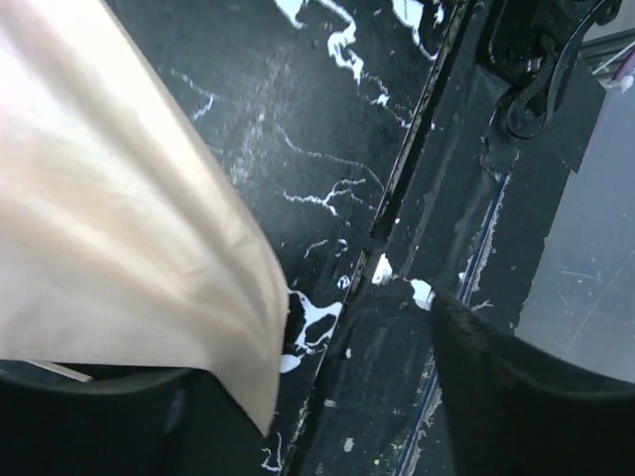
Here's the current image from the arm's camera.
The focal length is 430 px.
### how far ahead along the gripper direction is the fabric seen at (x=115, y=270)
0.5 cm.

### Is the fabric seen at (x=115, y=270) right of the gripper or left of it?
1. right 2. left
2.

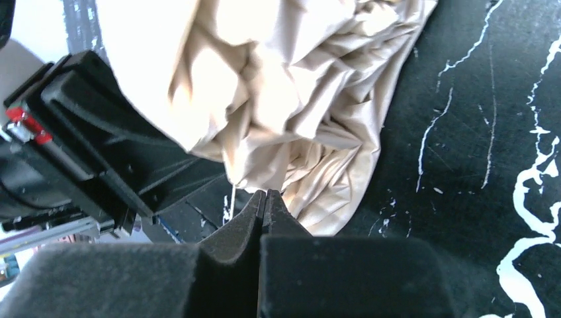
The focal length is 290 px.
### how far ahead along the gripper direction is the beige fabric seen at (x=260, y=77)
1.4 cm.

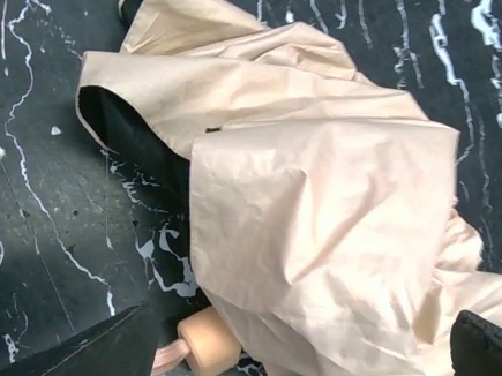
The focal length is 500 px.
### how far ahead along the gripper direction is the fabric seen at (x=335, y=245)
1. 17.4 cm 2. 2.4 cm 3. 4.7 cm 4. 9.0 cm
3.

